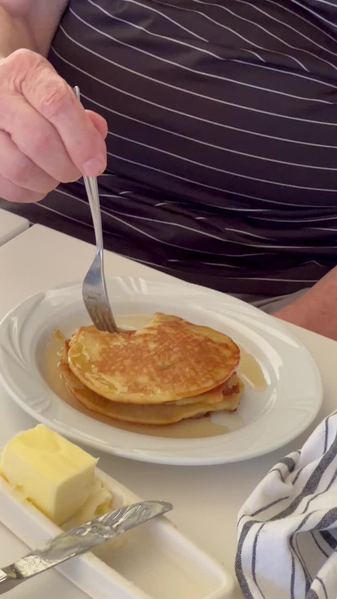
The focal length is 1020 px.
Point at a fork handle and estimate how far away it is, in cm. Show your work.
Pixel: (93, 200)
Edge pixels: (76, 85), (102, 258)
Size in the image = sqrt((102 - 76)^2 + (258 - 85)^2) = 175 px
Real size ≈ 13.2 cm
Distance = focal length * real size / size in the image = 1020 * 13.2 / 175 = 76.9 cm
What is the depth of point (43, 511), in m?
0.571
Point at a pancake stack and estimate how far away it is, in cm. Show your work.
Pixel: (153, 372)
Edge pixels: (59, 367), (236, 374)
Size in the image = sqrt((236 - 59)^2 + (374 - 367)^2) = 177 px
Real size ≈ 12.1 cm
Distance = focal length * real size / size in the image = 1020 * 12.1 / 177 = 69.7 cm
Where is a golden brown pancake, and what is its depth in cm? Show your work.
Pixel: (153, 410)
Edge pixels: (68, 390), (236, 408)
Size in the image = sqrt((236 - 68)^2 + (408 - 390)^2) = 169 px
Real size ≈ 11.4 cm
Distance = focal length * real size / size in the image = 1020 * 11.4 / 169 = 68.8 cm
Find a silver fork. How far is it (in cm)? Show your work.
Pixel: (97, 267)
Edge pixels: (77, 87), (100, 330)
Size in the image = sqrt((100 - 77)^2 + (330 - 87)^2) = 244 px
Real size ≈ 18.7 cm
Distance = focal length * real size / size in the image = 1020 * 18.7 / 244 = 78.2 cm
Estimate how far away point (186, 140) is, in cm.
99.5
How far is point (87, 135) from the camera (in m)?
0.725
